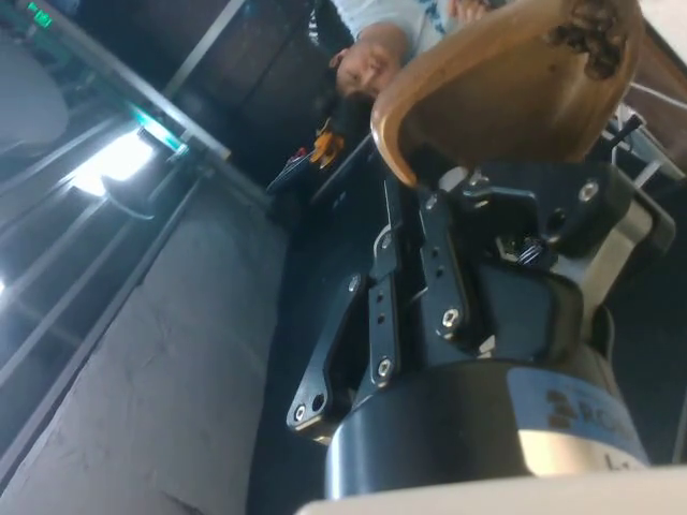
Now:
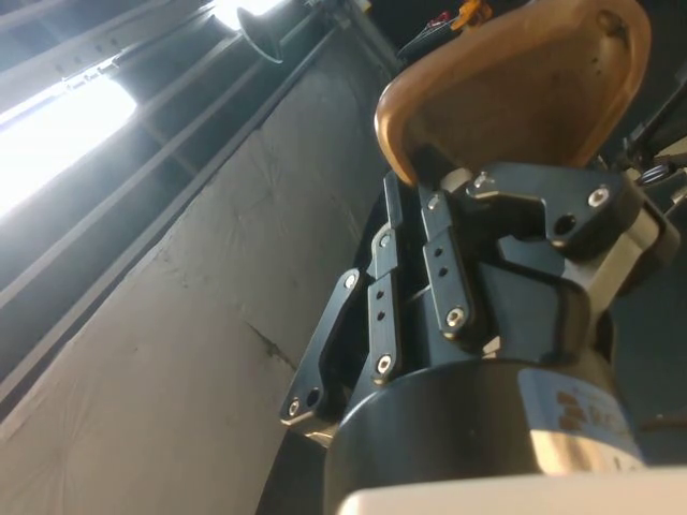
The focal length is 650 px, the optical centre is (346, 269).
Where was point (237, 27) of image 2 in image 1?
[102, 192]
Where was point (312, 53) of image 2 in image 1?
[182, 204]
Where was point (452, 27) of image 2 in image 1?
[312, 159]
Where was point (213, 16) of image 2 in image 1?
[73, 187]
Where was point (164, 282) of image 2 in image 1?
[61, 468]
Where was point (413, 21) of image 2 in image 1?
[274, 161]
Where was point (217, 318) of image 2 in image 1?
[127, 494]
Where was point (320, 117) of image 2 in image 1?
[201, 262]
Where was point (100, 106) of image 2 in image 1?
out of view
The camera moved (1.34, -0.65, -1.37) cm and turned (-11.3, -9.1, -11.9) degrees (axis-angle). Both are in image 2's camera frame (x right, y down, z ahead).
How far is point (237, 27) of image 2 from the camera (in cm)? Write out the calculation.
In image 1: (102, 192)
Lens distortion: small
Corrected for the turn = (102, 192) rotated by (11.3, 9.1, 11.9) degrees = (239, 25)
Parallax in x = 239 − 237 = 2 px, too small to triangulate
Depth ≈ 302.3 cm
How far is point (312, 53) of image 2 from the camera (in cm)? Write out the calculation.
In image 1: (182, 204)
Lens distortion: small
Corrected for the turn = (182, 204) rotated by (11.3, 9.1, 11.9) degrees = (314, 51)
Parallax in x = 314 − 312 = 2 px, too small to triangulate
Depth ≈ 346.8 cm
